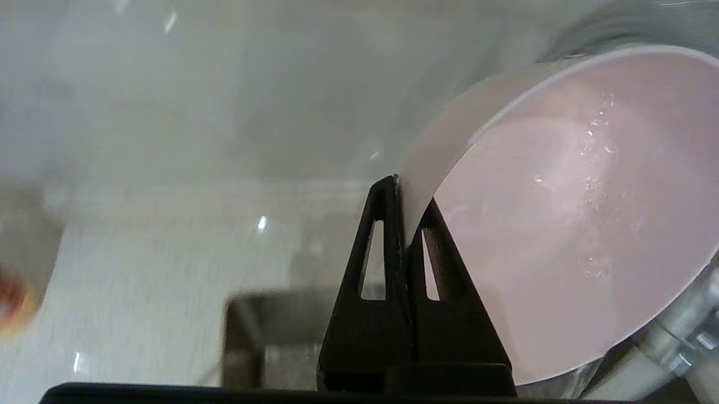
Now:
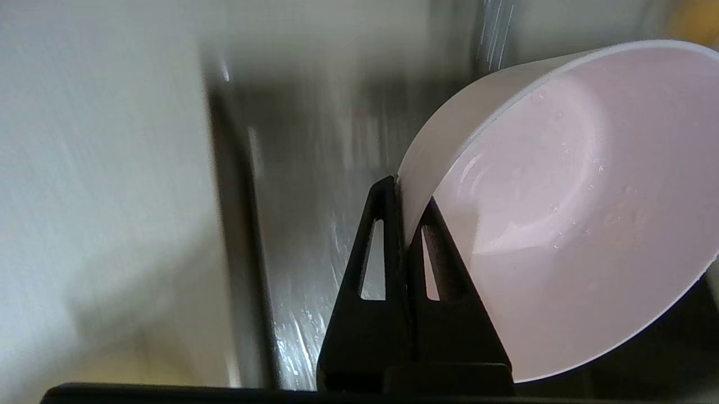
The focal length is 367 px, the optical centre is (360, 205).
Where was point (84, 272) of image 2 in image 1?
out of view
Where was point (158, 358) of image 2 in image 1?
out of view
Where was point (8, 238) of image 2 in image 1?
out of view
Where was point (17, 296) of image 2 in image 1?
out of view
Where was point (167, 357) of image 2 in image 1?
out of view
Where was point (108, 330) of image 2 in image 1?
out of view
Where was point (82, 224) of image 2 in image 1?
out of view
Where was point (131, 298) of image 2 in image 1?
out of view
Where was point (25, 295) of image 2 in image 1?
out of view
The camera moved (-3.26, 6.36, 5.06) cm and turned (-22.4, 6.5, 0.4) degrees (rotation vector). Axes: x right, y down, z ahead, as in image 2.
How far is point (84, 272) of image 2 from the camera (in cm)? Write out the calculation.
Match in image 1: out of view, so can't triangulate
Estimated depth ≈ 26.8 cm
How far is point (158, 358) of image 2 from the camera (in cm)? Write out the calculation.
Match in image 1: out of view, so can't triangulate
Estimated depth ≈ 26.5 cm
